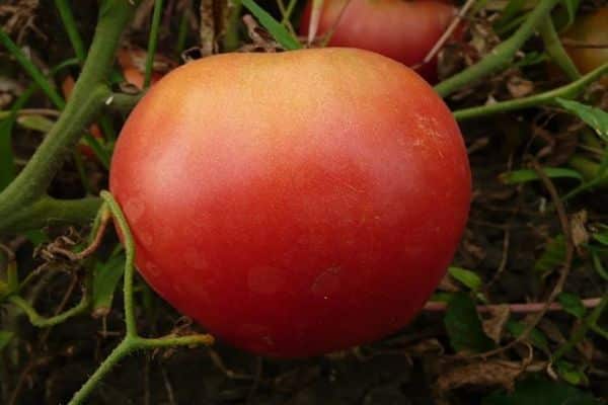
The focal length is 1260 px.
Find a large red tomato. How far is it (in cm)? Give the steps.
Position in the image: (293, 194)
Edges: (110, 182), (466, 210)
Apparent span = sqrt((466 - 110)**2 + (210 - 182)**2) = 357 px
Actual span ~ 9.7 cm
Depth = focal length * actual span / apparent span = 1260 * 9.7 / 357 = 34.2 cm
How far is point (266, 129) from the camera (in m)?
0.339
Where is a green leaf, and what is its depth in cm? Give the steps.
Position in the image: (534, 175)
Edges: (500, 177), (580, 173)
Apparent span = sqrt((580 - 500)**2 + (177 - 173)**2) = 80 px
Actual span ~ 2.9 cm
Depth = focal length * actual span / apparent span = 1260 * 2.9 / 80 = 45.7 cm
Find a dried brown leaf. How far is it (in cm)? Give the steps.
Position in the image: (480, 375)
Edges: (437, 381), (524, 370)
Apparent span = sqrt((524 - 437)**2 + (381 - 370)**2) = 88 px
Actual span ~ 2.8 cm
Depth = focal length * actual span / apparent span = 1260 * 2.8 / 88 = 40.1 cm
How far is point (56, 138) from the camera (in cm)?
39.7
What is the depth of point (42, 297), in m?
0.453
